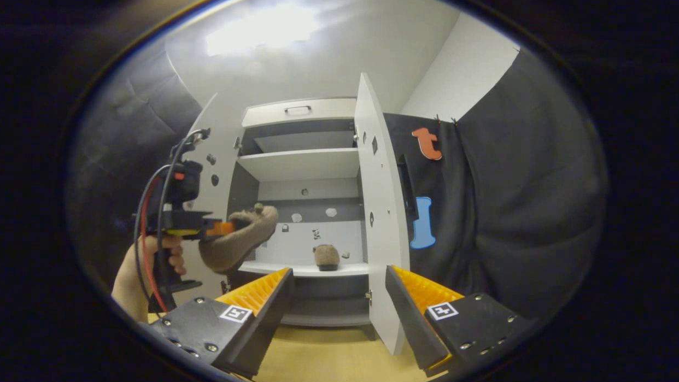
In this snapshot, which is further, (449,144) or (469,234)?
(449,144)

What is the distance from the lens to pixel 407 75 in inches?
61.49

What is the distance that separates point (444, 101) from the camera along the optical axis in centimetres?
124.7

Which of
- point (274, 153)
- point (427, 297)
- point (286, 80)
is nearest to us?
point (427, 297)

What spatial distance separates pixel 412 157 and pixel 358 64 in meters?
1.451

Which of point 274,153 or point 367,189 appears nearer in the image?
point 367,189

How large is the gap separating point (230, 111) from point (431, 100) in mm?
1837

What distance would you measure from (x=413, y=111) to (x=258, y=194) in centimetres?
200.0

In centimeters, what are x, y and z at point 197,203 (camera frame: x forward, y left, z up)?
(35.7, 38.5, -3.2)

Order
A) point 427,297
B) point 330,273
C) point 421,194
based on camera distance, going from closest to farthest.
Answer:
point 427,297 < point 330,273 < point 421,194

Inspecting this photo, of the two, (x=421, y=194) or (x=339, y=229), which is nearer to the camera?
(x=339, y=229)

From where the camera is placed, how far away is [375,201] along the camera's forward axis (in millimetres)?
379

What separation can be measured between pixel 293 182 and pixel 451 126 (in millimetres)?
1224

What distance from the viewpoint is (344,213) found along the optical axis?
80.3 cm

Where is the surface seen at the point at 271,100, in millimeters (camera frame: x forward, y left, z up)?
(1798, 843, 1295)

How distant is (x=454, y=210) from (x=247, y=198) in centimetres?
110.5

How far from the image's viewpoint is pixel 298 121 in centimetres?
65.4

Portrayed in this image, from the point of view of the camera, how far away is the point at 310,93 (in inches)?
70.46

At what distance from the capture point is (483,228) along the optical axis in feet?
2.556

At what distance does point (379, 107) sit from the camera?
34.6 centimetres

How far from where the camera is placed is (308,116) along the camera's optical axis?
2.140 ft

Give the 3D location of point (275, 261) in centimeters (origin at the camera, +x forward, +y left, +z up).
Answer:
(71.2, 29.6, -36.9)

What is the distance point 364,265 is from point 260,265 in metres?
0.386
